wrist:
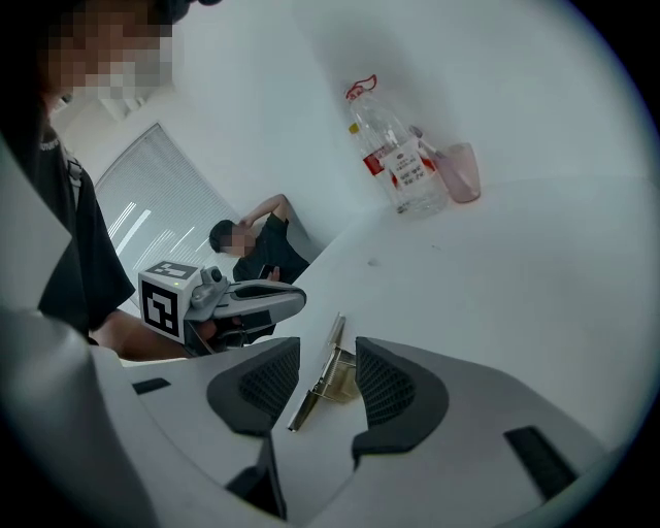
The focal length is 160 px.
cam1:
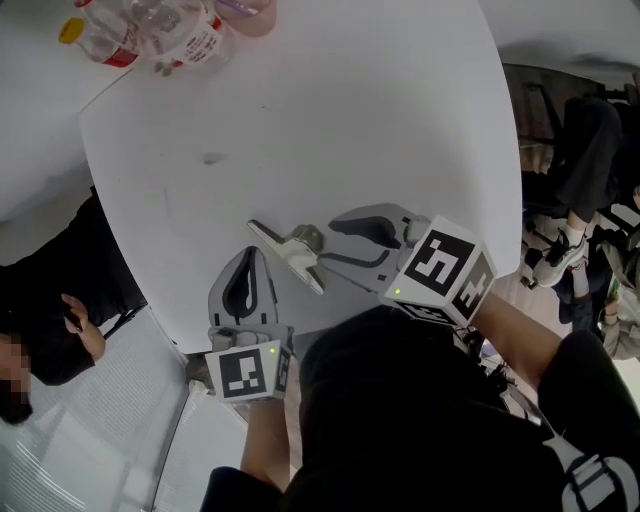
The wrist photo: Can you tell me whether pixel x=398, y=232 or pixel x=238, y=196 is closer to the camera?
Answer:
Pixel x=398, y=232
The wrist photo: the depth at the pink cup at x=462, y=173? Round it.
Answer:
21 centimeters
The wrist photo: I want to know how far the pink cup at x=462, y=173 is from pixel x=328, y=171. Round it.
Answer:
41 centimeters
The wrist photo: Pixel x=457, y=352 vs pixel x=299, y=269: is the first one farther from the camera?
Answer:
Nope
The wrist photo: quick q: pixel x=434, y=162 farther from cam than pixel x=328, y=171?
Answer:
Nope
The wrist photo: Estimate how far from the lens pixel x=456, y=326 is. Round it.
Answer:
13 centimeters
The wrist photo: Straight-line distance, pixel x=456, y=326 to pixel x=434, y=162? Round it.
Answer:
29 centimeters
